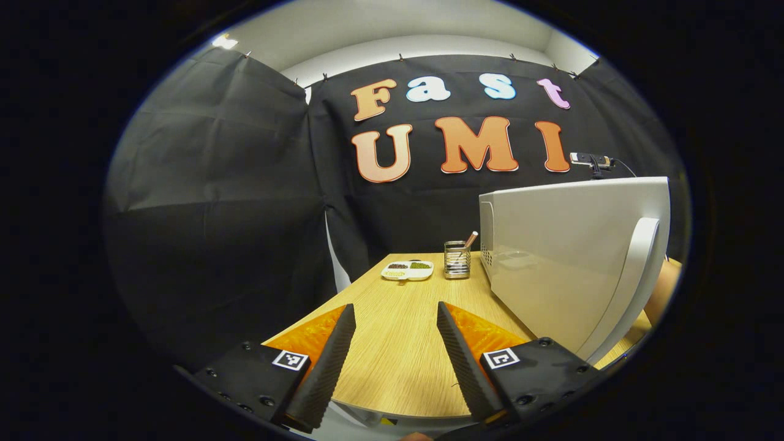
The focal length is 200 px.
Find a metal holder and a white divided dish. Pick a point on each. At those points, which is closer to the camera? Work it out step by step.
Metal holder: pixel (457, 259), depth: about 56.6 cm
White divided dish: pixel (408, 270), depth: about 63.7 cm
Comparison: 56.6 < 63.7
Answer: metal holder
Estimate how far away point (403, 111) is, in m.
0.833
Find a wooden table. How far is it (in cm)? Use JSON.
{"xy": [398, 367], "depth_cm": 20.8}
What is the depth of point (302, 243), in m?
0.831
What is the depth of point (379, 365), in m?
0.213
